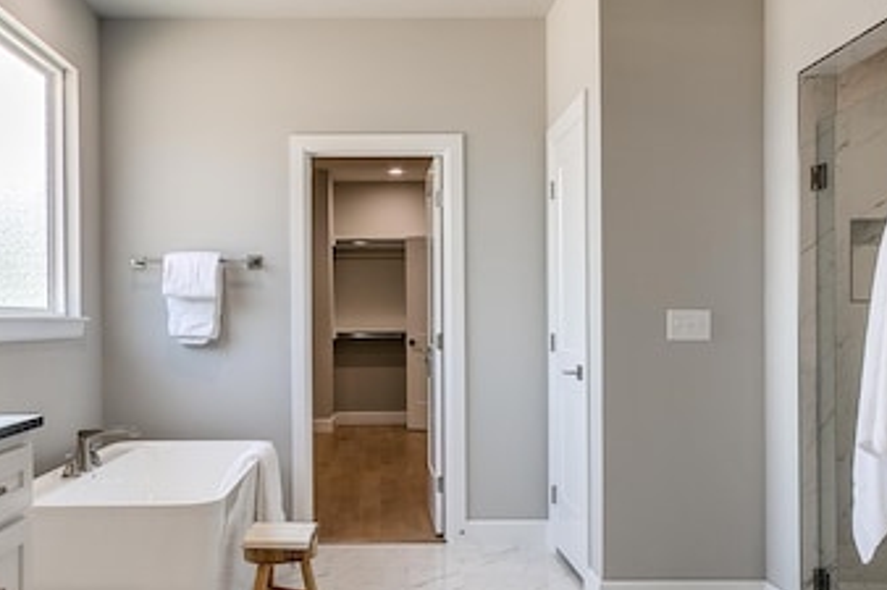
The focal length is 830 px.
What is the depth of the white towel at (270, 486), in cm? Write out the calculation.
Opposite edges: (268, 441), (272, 522)
Actual span ≈ 35.2 cm
Span in pixels = sqrt((272 - 268)^2 + (522 - 441)^2) = 81 px
Depth = focal length * actual span / span in pixels = 830 * 35.2 / 81 = 360.7 cm
